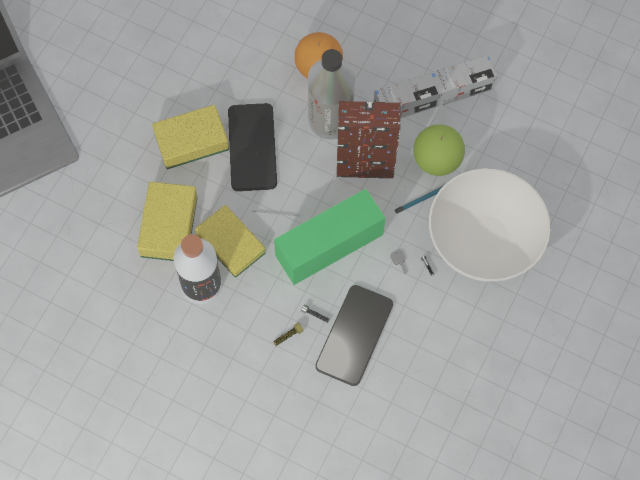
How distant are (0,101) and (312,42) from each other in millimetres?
499

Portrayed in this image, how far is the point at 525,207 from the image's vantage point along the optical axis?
1.943 metres

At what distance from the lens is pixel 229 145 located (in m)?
2.004

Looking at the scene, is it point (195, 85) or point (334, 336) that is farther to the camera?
point (195, 85)

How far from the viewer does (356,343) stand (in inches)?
74.23

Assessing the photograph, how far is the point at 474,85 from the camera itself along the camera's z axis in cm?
200.9

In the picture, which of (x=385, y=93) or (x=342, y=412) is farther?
(x=385, y=93)

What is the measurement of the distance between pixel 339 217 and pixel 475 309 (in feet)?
0.804

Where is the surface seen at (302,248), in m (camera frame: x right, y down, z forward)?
(-0.025, 0.012, 1.875)

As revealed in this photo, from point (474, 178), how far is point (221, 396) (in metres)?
0.499

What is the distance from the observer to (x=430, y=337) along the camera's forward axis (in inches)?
74.71

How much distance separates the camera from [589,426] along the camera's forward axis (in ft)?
6.069

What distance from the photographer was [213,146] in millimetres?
1976

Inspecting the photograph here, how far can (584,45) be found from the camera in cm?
207.8

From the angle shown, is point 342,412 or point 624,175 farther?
point 624,175

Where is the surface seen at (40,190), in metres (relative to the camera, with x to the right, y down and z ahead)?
(-0.430, -0.076, 1.982)

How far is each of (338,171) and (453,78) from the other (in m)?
0.233
